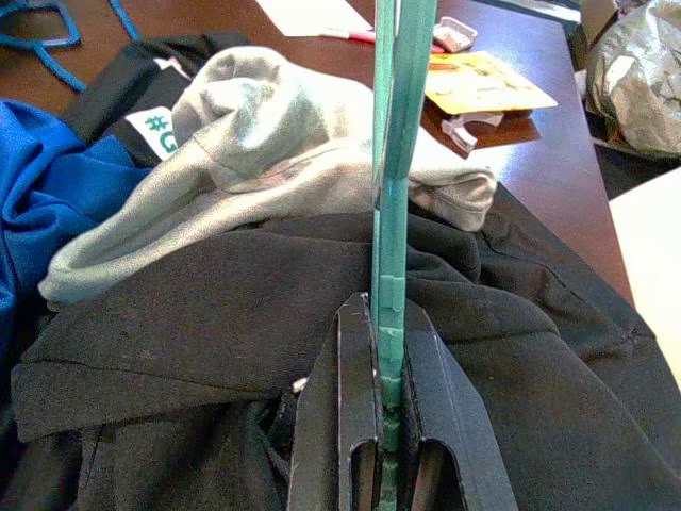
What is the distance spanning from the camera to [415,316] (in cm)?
8.9

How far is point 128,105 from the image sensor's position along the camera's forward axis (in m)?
0.28

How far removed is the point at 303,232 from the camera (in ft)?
0.54

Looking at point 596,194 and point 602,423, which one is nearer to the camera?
point 602,423

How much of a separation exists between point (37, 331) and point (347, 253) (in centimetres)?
13.0

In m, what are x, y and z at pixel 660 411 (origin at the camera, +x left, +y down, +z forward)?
(-0.147, 0.074, 0.197)

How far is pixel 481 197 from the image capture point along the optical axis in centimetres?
20.3

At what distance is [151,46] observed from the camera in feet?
1.03

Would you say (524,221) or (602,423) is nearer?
(602,423)

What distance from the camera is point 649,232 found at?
17.94 inches

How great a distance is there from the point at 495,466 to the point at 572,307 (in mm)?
198

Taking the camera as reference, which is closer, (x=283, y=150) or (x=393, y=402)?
(x=393, y=402)

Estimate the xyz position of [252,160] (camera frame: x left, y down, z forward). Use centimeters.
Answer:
(3.3, -3.4, 16.5)

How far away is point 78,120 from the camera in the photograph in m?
0.26

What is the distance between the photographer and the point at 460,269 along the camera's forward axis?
0.21m

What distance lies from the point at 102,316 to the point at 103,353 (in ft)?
0.04

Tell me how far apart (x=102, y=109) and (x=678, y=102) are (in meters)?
1.75

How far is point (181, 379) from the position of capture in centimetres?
12.4

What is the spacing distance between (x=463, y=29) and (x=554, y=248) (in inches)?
12.27

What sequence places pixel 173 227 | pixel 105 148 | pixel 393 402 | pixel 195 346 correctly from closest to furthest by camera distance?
pixel 393 402, pixel 195 346, pixel 173 227, pixel 105 148

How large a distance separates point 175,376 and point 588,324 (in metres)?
0.20

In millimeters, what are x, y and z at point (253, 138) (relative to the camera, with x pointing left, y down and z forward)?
(32, -42, 163)

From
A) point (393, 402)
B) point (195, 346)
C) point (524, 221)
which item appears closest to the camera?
point (393, 402)
